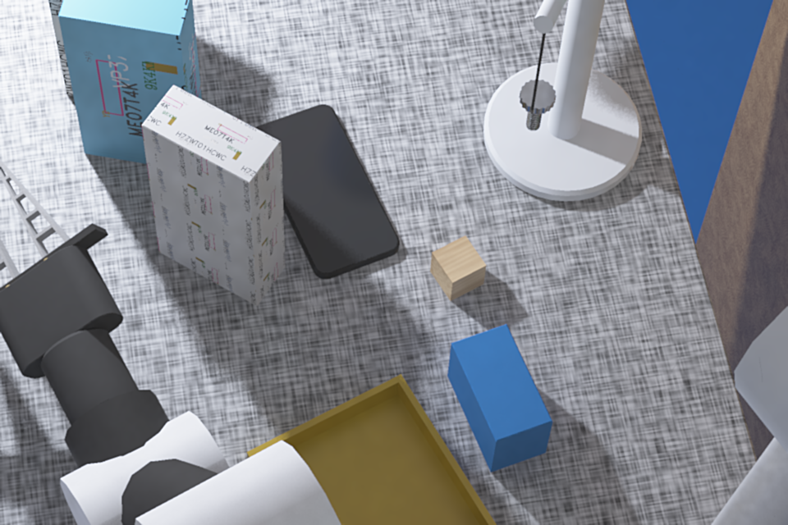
closer to camera (pixel (x=90, y=482) vs pixel (x=635, y=25)): pixel (x=90, y=482)
closer to camera (pixel (x=313, y=125) vs the bolt at pixel (x=540, y=103)): the bolt at pixel (x=540, y=103)
the box at pixel (x=216, y=194) camera range: 1.46m
distance pixel (x=635, y=25) to the block at pixel (x=499, y=398): 1.40m
pixel (x=458, y=416) camera depth: 1.53m
